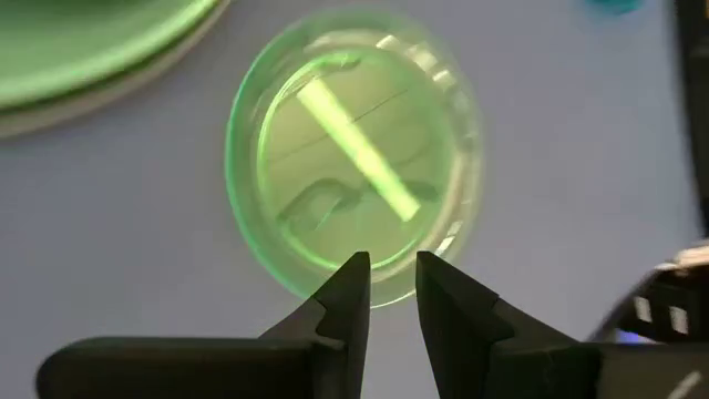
| end-effector offset to the translucent green plate at pixel (x=72, y=40) | left by 9.4 centimeters, then up by 6.5 centimeters, then forward by 1.8 centimeters |
